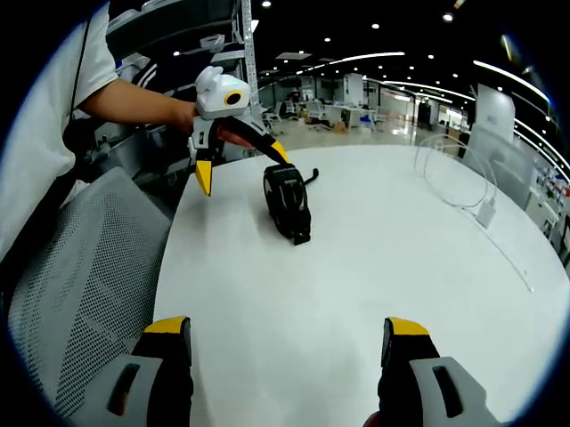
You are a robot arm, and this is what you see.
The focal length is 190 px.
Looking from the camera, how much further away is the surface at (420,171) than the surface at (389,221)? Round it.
7in more distance.
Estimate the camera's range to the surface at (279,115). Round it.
It's about 182in away.
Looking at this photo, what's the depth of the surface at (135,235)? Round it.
9in.
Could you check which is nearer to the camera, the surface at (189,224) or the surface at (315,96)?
Closer: the surface at (189,224)
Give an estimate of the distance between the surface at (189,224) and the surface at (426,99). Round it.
Roughly 251in in a straight line.
